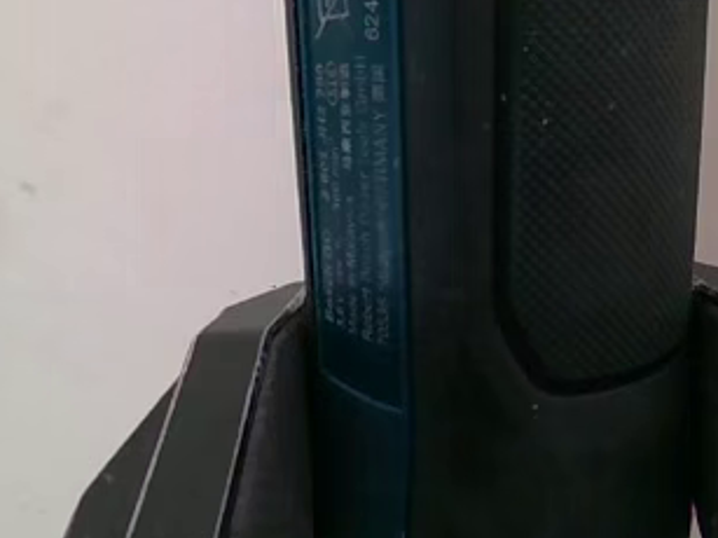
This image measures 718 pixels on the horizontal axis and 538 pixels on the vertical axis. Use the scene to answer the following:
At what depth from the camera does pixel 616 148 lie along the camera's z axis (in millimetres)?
69

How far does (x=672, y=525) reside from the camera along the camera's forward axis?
8.2 cm

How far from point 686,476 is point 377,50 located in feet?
0.16

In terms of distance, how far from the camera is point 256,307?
0.09 m

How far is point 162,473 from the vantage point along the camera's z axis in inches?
2.67

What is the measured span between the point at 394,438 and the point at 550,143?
28 mm

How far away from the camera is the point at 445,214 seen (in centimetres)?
6.9

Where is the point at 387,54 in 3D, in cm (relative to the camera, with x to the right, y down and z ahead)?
(0.2, -1.6, 6.8)

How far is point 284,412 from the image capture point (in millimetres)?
78

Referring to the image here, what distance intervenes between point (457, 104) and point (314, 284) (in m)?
0.02

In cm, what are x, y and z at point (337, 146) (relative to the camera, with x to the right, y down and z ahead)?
(-0.2, -1.0, 7.3)

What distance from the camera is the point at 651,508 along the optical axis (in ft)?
0.26

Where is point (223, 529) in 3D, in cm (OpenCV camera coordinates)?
(-0.9, 1.8, 6.3)

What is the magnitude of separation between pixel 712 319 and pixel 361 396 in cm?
3.2

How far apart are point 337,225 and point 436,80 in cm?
1.5

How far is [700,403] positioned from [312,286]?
3.7 cm

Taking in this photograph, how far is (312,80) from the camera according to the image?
7.3 centimetres

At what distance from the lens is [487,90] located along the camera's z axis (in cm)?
6.6
